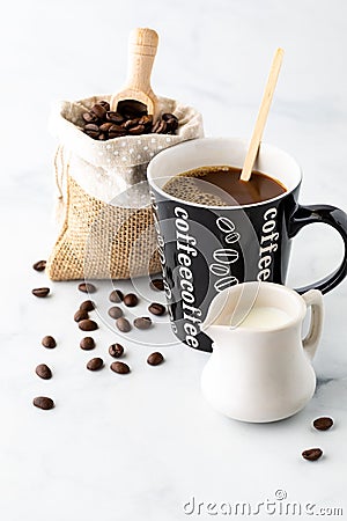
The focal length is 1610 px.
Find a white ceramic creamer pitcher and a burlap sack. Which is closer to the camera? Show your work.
White ceramic creamer pitcher: pixel (260, 351), depth ≈ 90.7 cm
Burlap sack: pixel (106, 196), depth ≈ 102.0 cm
Compare the depths: 90.7 < 102.0
Closer to the camera: white ceramic creamer pitcher
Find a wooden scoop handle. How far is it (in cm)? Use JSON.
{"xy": [141, 59], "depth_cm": 101.7}
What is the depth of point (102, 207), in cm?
102.4
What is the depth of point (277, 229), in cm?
95.5
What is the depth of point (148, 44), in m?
1.015
